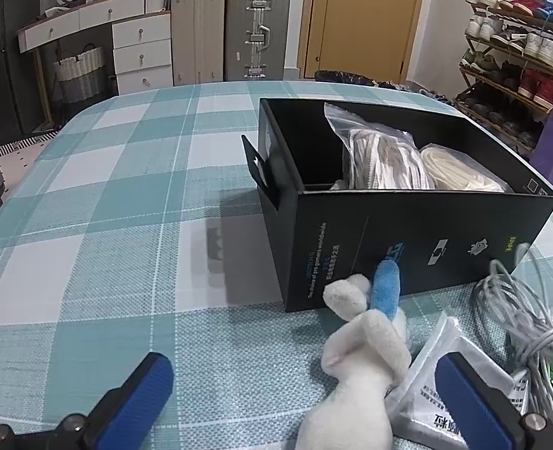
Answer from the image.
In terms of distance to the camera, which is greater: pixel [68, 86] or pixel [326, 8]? Pixel [326, 8]
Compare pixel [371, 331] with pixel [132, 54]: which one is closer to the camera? Pixel [371, 331]
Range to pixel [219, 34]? 1.52 m
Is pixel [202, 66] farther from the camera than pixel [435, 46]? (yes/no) No
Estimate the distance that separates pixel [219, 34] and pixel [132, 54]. 0.51 m
